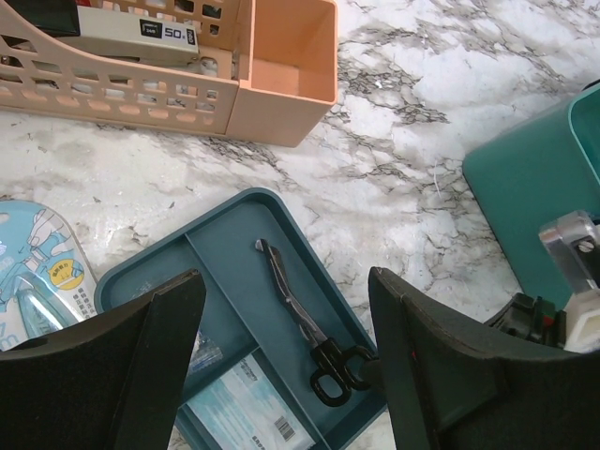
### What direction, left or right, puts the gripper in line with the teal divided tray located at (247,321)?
left

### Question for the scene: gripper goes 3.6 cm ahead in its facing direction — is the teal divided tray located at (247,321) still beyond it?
yes

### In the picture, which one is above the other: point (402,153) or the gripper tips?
point (402,153)

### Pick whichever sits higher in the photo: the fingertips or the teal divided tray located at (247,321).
the fingertips

